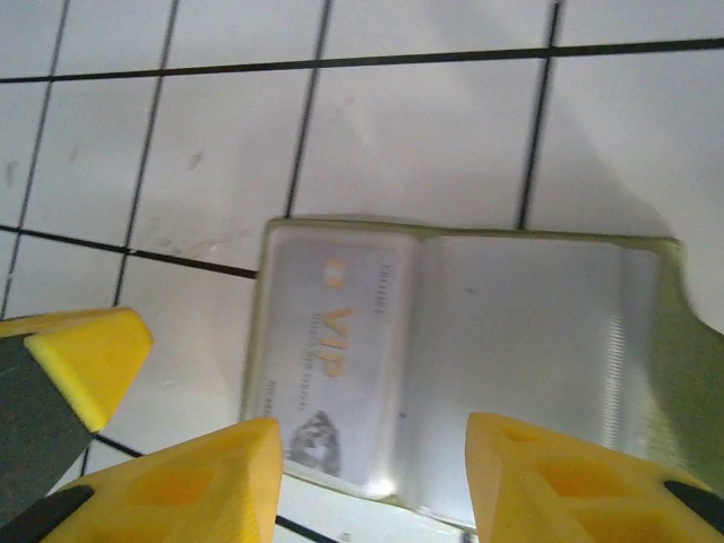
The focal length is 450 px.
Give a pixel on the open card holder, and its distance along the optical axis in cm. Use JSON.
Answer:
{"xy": [543, 362], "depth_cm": 14.3}

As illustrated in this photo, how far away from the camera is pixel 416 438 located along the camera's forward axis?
156 millimetres

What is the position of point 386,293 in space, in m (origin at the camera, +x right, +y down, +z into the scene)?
(0.009, 0.006, 0.165)

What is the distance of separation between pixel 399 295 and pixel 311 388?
5.1 centimetres

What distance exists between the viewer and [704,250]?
0.449 feet

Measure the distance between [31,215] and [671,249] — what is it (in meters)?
0.336

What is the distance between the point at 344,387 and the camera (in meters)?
0.168

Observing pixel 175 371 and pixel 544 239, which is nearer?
pixel 544 239

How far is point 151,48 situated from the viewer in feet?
0.816

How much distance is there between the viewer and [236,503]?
0.066 m

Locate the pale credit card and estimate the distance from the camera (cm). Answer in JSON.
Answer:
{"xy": [334, 362], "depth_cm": 17.1}

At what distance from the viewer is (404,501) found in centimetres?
15.8

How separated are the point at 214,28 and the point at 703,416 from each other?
0.870 ft

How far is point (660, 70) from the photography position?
0.147 meters

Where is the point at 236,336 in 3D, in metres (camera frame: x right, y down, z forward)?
(-0.057, 0.028, 0.205)

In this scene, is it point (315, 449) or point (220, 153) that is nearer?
point (315, 449)

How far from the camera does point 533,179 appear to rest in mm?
160

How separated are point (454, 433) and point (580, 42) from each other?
5.70 inches

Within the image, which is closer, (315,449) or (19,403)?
(19,403)
